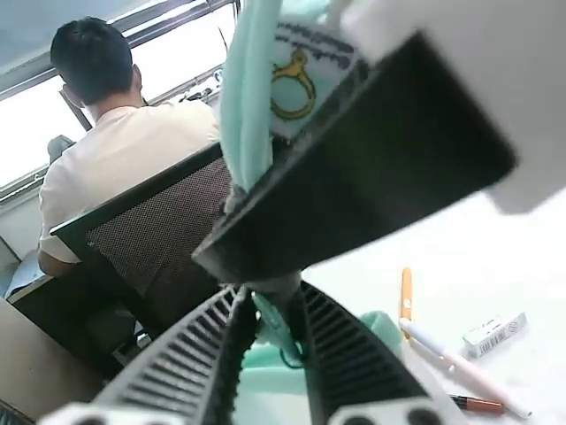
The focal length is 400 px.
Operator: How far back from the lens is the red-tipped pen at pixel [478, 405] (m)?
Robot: Around 0.319 metres
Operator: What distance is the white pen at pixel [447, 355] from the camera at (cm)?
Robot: Around 37.2 centimetres
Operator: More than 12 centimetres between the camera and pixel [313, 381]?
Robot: No
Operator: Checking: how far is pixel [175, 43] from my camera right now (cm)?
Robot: Around 223.4 centimetres
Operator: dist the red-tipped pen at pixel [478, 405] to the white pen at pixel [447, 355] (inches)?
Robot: Around 2.3 inches
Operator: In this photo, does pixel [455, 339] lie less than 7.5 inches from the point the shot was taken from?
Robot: No
